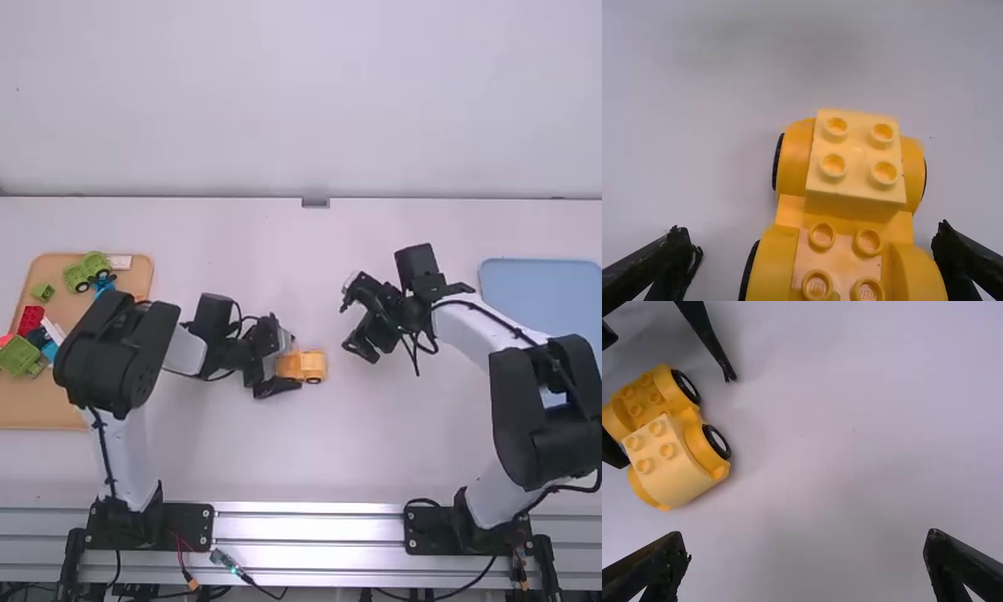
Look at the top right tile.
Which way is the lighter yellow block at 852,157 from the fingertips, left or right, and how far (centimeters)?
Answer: right by 1.5
